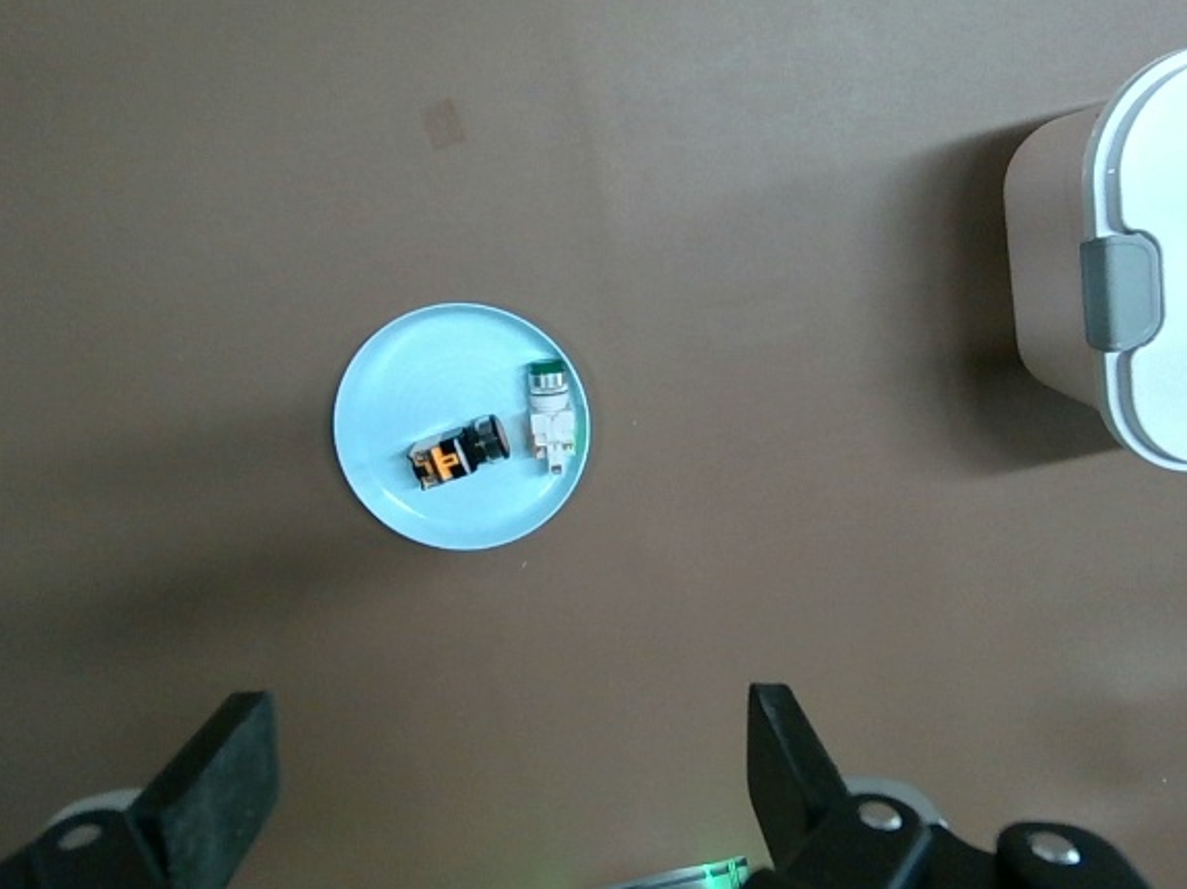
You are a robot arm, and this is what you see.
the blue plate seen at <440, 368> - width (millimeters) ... 185
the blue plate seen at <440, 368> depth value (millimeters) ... 586
